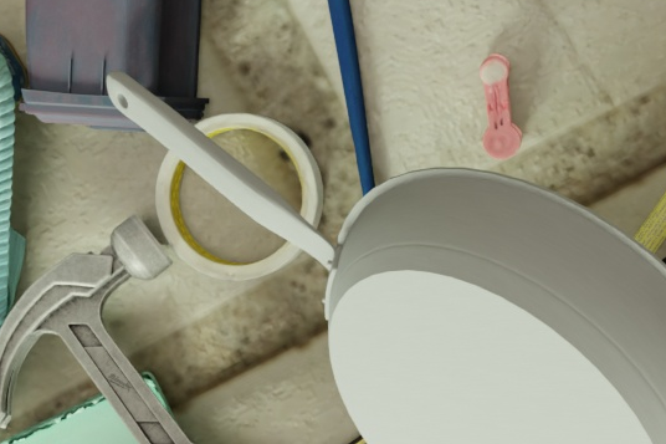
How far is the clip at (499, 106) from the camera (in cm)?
61.0
